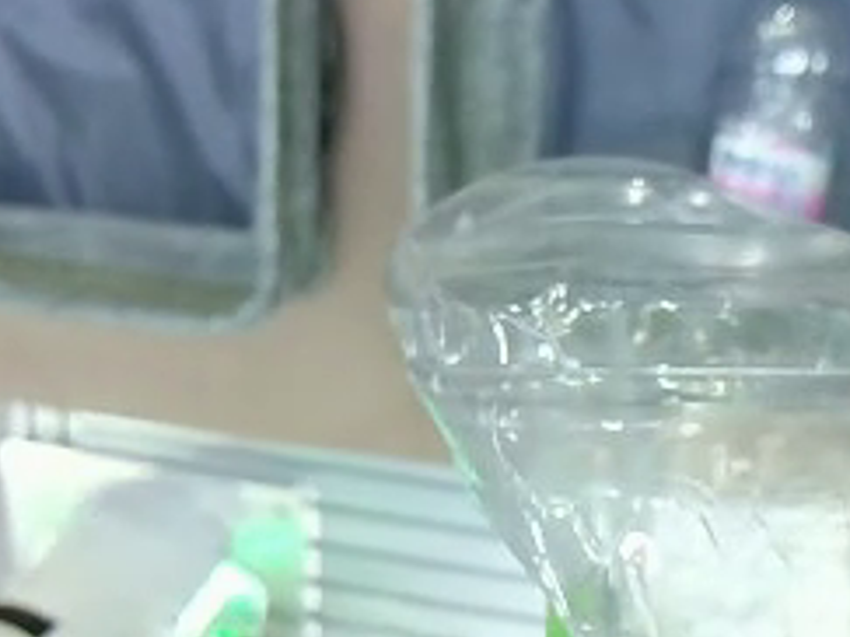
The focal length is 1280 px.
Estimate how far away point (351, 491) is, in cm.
84.4
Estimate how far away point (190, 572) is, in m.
0.836
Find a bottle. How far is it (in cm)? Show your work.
Location: (767, 148)
Opposite edges: (742, 59), (842, 79)
Span in pixels = √((842 − 742)² + (79 − 59)²) = 102 px
True span ≈ 4.4 cm
Depth = focal length × true span / span in pixels = 1280 × 4.4 / 102 = 55.2 cm
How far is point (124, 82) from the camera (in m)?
0.633
